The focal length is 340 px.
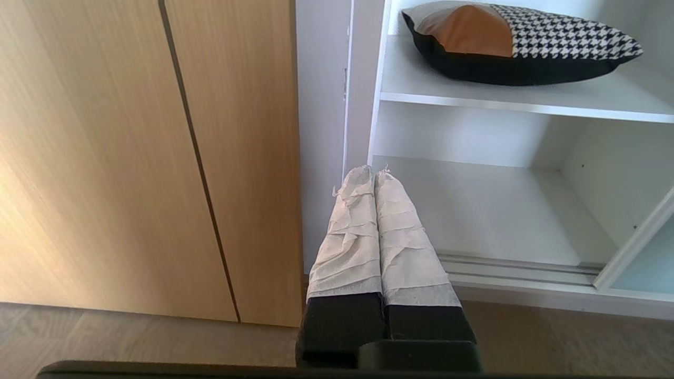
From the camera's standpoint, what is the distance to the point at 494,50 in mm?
725

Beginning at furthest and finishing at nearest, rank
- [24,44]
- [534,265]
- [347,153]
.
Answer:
[534,265]
[347,153]
[24,44]

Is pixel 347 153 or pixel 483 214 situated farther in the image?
pixel 483 214

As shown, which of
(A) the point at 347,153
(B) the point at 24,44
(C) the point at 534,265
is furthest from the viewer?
(C) the point at 534,265

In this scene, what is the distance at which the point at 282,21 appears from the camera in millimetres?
433

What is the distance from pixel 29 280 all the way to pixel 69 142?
1.759 feet

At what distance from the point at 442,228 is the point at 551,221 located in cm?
36.9

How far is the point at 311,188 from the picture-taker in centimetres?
77.0

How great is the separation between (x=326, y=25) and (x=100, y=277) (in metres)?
0.773

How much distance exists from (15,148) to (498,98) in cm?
93.6

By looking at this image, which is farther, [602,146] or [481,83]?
[602,146]

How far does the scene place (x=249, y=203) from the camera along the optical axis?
2.048ft

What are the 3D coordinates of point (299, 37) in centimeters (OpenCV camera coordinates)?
(-6.7, -25.6, 56.2)

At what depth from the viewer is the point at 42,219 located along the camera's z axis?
0.703 meters

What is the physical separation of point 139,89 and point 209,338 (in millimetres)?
649

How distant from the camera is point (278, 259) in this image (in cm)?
71.7

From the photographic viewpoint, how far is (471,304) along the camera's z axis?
97.9cm

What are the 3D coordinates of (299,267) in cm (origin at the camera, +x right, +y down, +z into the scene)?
(-8.7, 15.9, 72.4)

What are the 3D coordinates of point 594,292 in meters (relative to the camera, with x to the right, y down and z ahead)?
(0.710, 0.281, 0.950)

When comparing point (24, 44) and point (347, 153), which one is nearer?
point (24, 44)

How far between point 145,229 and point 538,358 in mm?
970

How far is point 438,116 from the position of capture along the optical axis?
126.6 cm

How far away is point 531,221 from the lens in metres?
1.126
